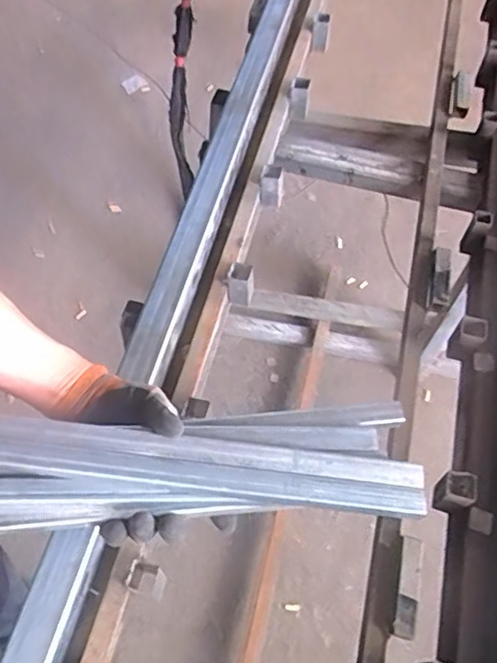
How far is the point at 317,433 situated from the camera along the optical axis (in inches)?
20.31

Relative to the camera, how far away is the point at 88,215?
1908 mm

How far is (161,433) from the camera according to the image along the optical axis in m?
0.472

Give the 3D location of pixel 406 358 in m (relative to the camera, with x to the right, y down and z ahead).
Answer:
(0.174, 0.030, 0.689)

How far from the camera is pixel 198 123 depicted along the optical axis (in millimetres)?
2104

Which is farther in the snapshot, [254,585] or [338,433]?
[254,585]

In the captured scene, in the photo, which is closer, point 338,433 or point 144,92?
point 338,433

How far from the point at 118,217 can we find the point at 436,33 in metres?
1.235

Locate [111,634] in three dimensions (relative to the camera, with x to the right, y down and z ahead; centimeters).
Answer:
(-12.4, 27.0, 52.9)

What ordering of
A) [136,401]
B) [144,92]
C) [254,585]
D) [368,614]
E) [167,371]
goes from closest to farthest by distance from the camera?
[136,401]
[368,614]
[167,371]
[254,585]
[144,92]

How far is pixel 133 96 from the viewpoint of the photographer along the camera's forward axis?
2.195 meters

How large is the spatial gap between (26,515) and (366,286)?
149.1 cm

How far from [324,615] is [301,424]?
3.180ft

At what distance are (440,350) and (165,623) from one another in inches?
35.75

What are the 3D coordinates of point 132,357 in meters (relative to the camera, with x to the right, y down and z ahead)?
(-0.123, 0.027, 0.619)

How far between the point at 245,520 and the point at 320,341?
1.725 ft

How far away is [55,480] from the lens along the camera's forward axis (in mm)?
457

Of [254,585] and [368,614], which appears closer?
[368,614]

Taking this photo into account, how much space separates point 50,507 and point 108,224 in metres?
1.506

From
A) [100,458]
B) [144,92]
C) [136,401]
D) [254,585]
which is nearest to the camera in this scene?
[100,458]

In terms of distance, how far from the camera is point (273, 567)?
1.356 meters

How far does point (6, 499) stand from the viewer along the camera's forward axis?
45.5cm

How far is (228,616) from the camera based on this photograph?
1.299 metres
